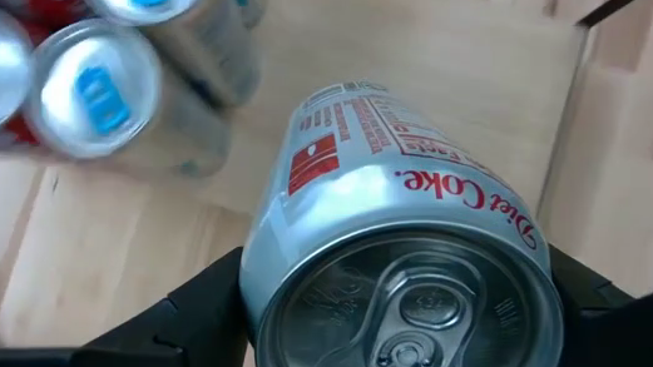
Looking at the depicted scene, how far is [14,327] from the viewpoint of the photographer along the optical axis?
1.036ft

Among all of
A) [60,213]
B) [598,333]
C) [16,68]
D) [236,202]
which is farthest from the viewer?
[60,213]

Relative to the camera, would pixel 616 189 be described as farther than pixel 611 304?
Yes

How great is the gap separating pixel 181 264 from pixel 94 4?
0.218 metres

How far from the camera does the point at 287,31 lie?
29.4 centimetres

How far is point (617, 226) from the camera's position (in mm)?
336

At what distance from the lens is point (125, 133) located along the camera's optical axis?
153 millimetres

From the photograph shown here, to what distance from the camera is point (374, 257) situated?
2.61 inches

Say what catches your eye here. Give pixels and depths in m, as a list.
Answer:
- silver Diet Coke can [411,267]: 0.068 m

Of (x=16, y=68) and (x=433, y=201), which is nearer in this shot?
(x=433, y=201)

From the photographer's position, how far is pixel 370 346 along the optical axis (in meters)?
0.071

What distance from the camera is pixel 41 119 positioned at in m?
0.153

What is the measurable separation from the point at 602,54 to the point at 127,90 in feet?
1.212

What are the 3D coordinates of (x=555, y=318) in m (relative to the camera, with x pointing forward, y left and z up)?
(0.072, -0.041, -0.024)

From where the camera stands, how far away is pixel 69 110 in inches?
6.04

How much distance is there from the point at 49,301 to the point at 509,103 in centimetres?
39.0

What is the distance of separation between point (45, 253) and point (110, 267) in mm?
56

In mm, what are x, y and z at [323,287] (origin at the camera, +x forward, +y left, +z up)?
(68, 0, -17)
